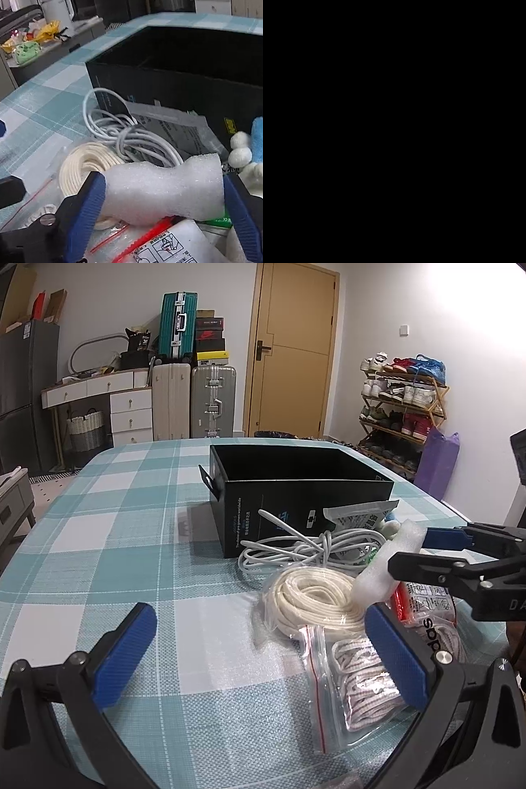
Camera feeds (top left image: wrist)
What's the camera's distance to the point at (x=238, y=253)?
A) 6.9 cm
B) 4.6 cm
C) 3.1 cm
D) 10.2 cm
D) 10.2 cm
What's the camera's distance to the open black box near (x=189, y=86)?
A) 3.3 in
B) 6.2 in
B) 6.2 in
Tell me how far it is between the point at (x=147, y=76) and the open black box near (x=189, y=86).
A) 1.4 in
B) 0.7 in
A) 1.4 in
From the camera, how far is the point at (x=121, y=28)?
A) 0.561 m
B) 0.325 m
A) 0.561 m
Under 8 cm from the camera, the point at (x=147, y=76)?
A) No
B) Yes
A) No
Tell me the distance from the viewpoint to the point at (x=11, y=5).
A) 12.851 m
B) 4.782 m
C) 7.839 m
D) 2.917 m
D) 2.917 m
